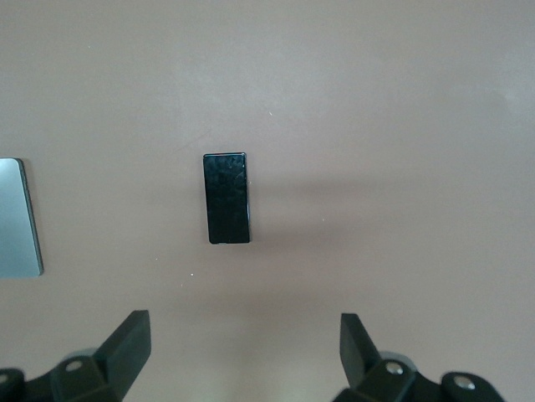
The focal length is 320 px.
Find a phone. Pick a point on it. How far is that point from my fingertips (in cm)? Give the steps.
Where the fingertips would meet: pixel (248, 320), depth ≈ 16.4 cm
Phone: pixel (226, 169), depth ≈ 54.8 cm
Forward = object depth - fingertip depth = 54.8 - 16.4 = 38.4 cm
Right of the fingertips ≈ -6.3 cm
Down from the fingertips ≈ -11.5 cm
Distance = √(forward² + right² + down²) = √(38.4² + (-6.3)² + (-11.5)²) = 40.6 cm
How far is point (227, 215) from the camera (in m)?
0.56
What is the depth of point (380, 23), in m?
0.51
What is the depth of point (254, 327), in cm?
60.7
